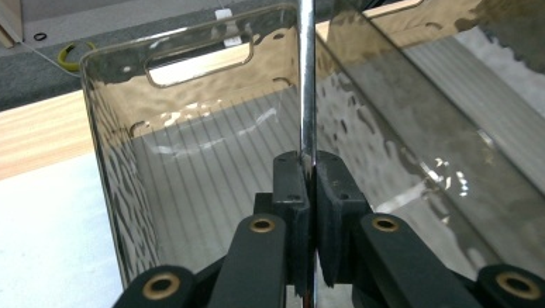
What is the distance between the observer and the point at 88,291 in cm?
19.1

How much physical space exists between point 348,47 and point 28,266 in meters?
0.282

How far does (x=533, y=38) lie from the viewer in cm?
25.8

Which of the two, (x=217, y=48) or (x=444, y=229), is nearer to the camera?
(x=444, y=229)

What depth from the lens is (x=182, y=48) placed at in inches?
8.81

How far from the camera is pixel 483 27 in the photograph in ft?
0.967

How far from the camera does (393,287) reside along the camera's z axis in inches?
2.10

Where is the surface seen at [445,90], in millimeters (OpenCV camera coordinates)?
(165, -60, 286)

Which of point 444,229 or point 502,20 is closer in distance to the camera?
point 444,229

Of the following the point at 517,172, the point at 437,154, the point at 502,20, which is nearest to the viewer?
the point at 517,172

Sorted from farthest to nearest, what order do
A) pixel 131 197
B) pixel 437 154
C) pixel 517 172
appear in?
pixel 437 154 > pixel 131 197 > pixel 517 172

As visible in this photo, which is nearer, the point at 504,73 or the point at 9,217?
the point at 9,217

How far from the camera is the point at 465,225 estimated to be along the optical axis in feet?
0.658

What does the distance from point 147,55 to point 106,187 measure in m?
0.114

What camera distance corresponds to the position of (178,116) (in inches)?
10.43

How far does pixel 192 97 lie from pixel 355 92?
143 mm

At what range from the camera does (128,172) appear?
0.203 m

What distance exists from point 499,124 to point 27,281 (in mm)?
379

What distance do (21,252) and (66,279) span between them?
3.9cm

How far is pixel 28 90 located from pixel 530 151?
59.98 inches

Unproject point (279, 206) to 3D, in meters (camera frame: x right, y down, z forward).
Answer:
(0.002, 0.013, 0.079)

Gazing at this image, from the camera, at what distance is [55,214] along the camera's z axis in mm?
218

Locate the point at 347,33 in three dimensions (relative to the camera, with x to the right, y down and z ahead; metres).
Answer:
(0.063, -0.101, 0.254)
